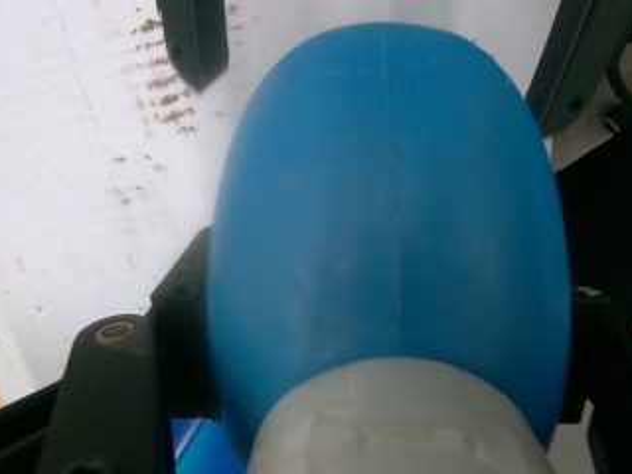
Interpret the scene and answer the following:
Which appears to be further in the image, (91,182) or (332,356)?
(91,182)

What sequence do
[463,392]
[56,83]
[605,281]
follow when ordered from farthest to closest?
1. [605,281]
2. [56,83]
3. [463,392]

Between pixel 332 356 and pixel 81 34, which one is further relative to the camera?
pixel 81 34

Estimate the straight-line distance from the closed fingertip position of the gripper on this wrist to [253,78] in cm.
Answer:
19.7

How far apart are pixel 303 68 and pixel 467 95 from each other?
0.029 m

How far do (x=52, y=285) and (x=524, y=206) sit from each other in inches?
15.67

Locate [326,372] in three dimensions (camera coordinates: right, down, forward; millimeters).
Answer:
(2, 20, 63)

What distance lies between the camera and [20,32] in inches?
11.24

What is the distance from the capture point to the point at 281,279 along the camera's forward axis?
2.70 inches

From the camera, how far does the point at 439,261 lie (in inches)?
2.60

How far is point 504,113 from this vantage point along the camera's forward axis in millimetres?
73

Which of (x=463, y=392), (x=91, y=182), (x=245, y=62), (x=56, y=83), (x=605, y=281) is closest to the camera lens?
(x=463, y=392)

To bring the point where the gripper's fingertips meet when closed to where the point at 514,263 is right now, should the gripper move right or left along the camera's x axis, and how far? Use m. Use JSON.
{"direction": "right", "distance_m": 0.021}

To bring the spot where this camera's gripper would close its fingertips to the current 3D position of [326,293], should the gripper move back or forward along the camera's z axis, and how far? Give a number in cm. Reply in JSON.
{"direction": "back", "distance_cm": 4.7}

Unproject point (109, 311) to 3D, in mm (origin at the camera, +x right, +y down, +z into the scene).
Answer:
(-177, 64, 367)

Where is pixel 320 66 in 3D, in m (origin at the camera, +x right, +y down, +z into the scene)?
(0.001, -0.030, 0.076)

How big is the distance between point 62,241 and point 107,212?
5.4cm

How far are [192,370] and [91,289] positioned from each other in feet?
1.067

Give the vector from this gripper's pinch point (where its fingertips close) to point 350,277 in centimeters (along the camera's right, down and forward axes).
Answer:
(-0.5, -0.1, -4.7)

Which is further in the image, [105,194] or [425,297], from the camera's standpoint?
[105,194]

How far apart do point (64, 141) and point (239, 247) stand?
0.301 metres

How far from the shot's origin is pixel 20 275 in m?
0.369

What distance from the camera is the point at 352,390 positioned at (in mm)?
56

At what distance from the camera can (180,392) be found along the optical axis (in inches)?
3.23

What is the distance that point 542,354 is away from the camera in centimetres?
6.8

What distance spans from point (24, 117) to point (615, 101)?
90.9 cm

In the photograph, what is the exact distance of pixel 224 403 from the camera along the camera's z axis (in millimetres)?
76
